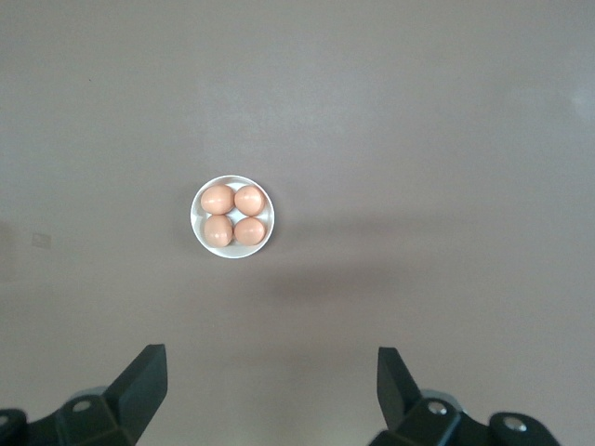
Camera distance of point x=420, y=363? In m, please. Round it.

0.59 m

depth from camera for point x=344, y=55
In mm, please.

522 mm

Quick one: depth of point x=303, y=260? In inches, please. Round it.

22 in

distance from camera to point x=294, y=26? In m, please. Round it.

0.52 m

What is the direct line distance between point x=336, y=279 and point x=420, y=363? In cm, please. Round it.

20 cm

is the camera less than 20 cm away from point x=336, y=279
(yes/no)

no

